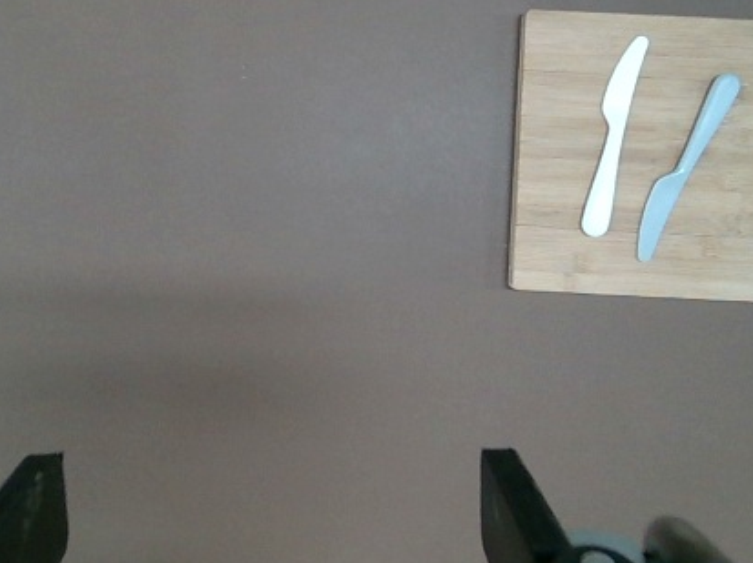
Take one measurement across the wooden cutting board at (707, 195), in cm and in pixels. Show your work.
True size ≈ 23.6 cm
Endpoints: (702, 297), (716, 18)
Apparent size = √((716 − 702)² + (297 − 18)²) = 279 px
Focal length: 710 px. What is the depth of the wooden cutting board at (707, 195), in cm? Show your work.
Distance = focal length × true size / apparent size = 710 × 23.6 / 279 = 60.1 cm
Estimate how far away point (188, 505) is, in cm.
61.8
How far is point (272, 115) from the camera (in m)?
0.614
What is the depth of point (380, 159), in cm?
61.3
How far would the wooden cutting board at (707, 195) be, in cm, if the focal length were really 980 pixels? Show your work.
Distance = focal length × true size / apparent size = 980 × 23.6 / 279 = 82.9 cm
